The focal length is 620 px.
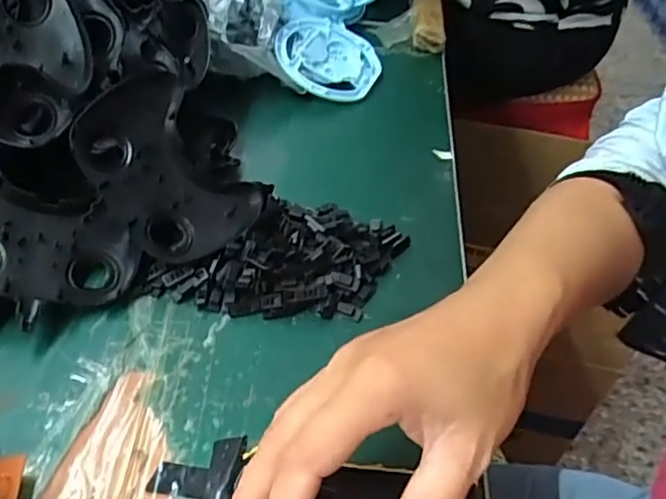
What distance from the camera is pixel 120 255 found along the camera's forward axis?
39.4 centimetres

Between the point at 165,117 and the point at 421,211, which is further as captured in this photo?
the point at 421,211

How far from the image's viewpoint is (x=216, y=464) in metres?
0.310

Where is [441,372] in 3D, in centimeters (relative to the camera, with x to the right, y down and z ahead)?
(4.0, 4.6, 23.7)

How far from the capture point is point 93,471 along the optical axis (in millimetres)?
303

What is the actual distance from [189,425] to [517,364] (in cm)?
17.2

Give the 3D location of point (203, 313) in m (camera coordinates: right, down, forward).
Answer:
(-0.081, 0.040, 0.380)

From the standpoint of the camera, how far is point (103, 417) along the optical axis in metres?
0.325

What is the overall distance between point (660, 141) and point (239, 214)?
25.4 cm

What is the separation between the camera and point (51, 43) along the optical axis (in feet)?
1.281

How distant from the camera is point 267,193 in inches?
17.08

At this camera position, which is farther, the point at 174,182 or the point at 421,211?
the point at 421,211

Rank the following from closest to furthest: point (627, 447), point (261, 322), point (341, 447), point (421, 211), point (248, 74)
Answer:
1. point (341, 447)
2. point (261, 322)
3. point (421, 211)
4. point (248, 74)
5. point (627, 447)

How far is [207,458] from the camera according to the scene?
1.023 feet

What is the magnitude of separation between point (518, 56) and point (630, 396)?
70.3 centimetres

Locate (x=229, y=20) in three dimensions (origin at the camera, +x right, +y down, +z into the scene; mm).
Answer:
(-95, -210, 564)

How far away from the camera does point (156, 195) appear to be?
0.405 metres

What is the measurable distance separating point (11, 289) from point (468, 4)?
3.038 ft

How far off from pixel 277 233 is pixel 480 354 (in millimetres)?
205

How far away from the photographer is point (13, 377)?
338 millimetres

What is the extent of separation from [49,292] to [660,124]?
0.365m

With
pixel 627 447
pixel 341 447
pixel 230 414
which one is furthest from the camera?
pixel 627 447

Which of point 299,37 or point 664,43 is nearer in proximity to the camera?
point 299,37
